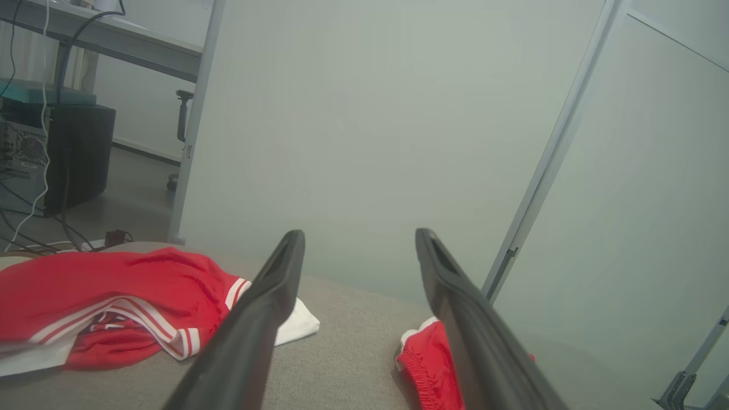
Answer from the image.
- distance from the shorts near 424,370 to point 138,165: 2600 millimetres
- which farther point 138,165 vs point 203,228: point 138,165
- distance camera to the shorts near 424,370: 315 millimetres
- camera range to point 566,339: 958 millimetres
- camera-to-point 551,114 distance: 776 millimetres
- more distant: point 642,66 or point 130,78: point 130,78
